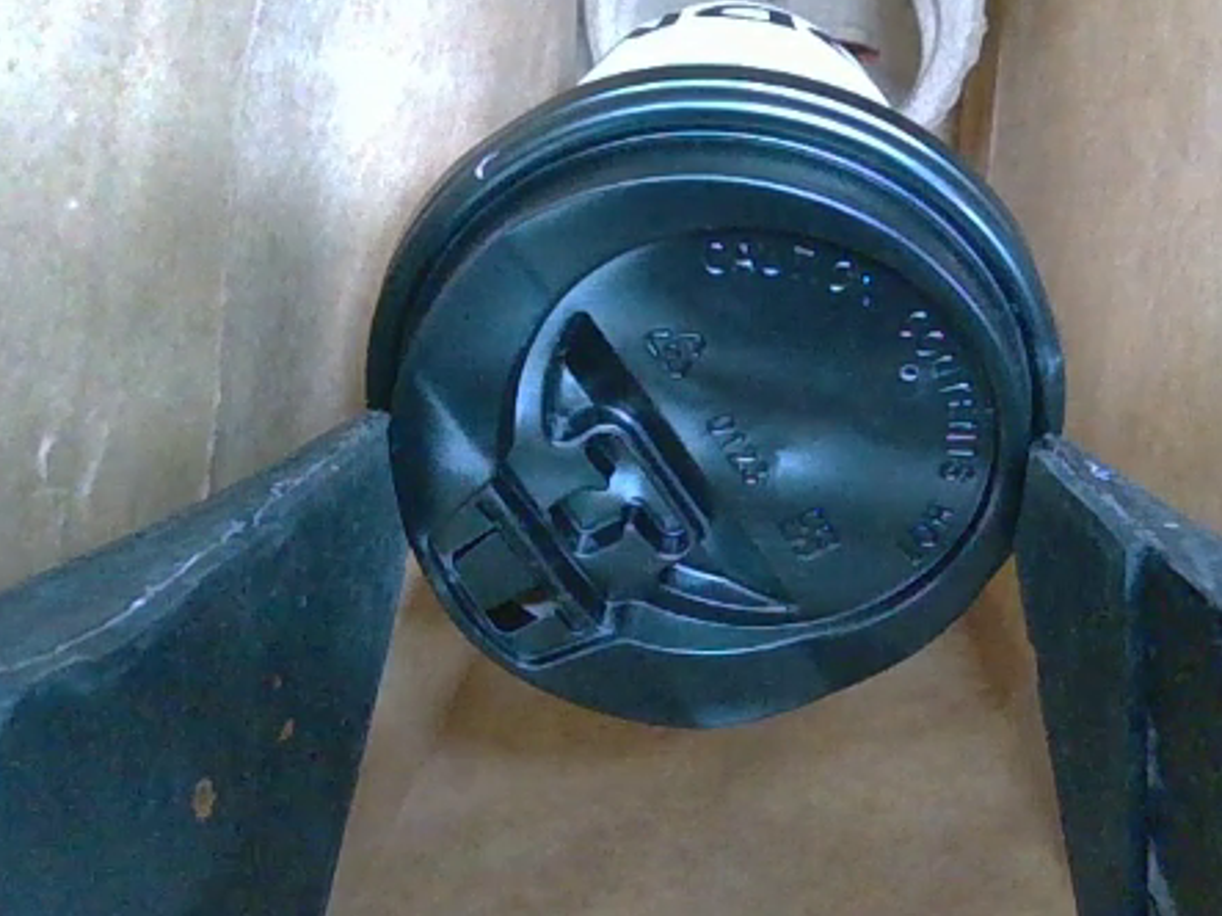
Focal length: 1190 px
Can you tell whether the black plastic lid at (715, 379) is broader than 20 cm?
No.
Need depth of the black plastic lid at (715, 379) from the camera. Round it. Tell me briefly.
The estimated depth of the black plastic lid at (715, 379) from the camera is 5 in.
